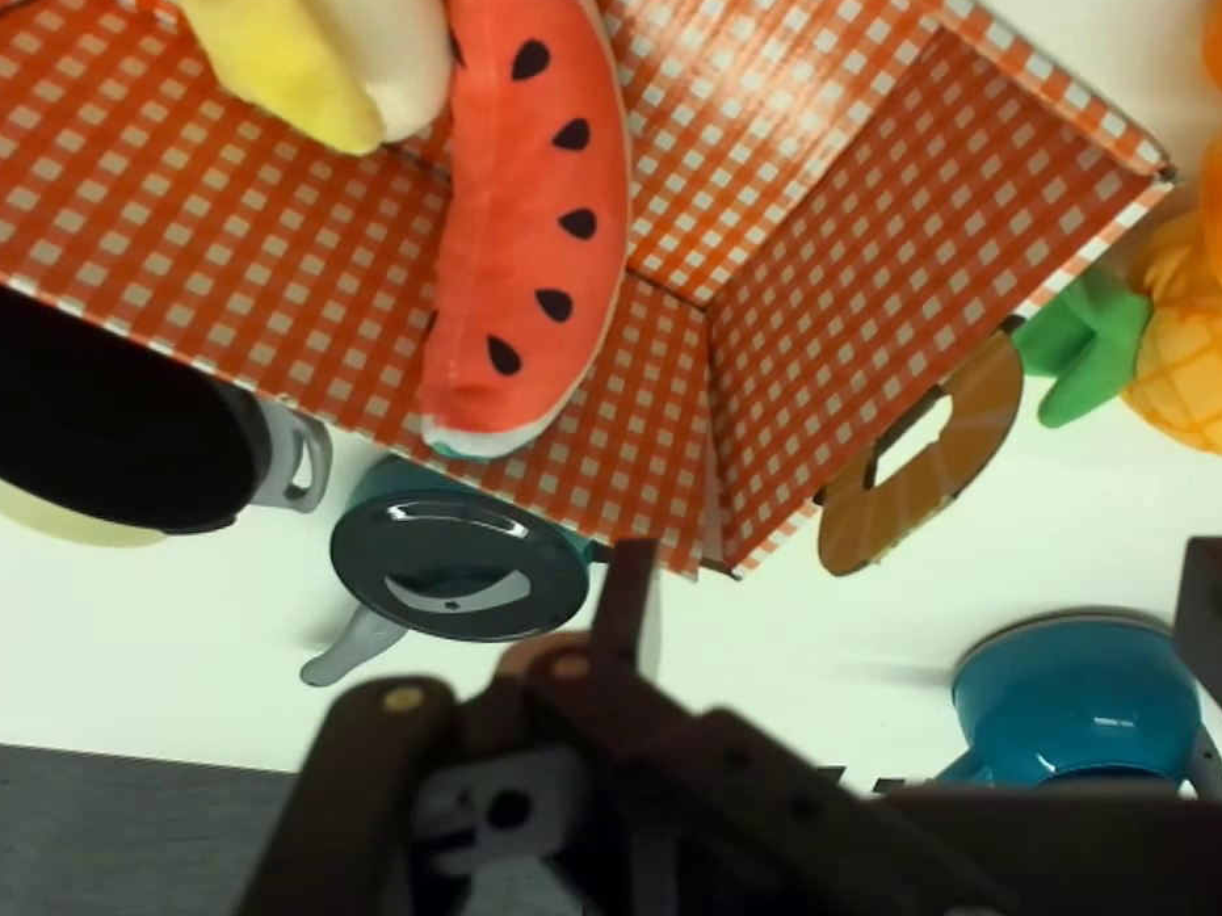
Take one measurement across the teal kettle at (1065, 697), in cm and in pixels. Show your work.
Physical size: about 12.2 cm
Opposite edges: (951, 689), (1201, 708)
Size in pixels = sqrt((1201 - 951)^2 + (708 - 689)^2) = 251 px
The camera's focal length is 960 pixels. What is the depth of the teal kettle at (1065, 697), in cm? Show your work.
Depth = focal length * physical size / size in pixels = 960 * 12.2 / 251 = 46.7 cm
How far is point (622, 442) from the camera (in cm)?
31.0
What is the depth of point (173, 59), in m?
0.28
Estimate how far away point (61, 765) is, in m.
1.04
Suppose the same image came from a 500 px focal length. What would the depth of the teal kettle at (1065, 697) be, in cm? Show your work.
Depth = focal length * physical size / size in pixels = 500 * 12.2 / 251 = 24.3 cm
